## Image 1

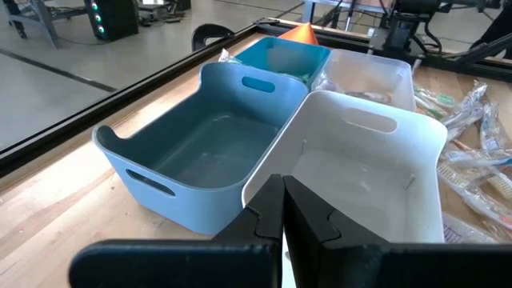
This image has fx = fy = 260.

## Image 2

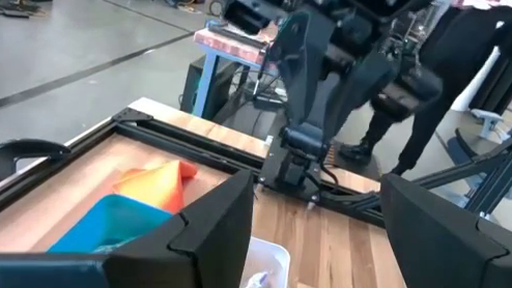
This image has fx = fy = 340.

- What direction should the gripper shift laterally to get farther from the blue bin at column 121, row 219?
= right
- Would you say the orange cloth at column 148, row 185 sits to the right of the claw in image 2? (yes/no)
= no
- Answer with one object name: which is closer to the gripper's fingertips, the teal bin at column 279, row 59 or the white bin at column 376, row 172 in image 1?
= white bin
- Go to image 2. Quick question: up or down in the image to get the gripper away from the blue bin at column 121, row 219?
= up
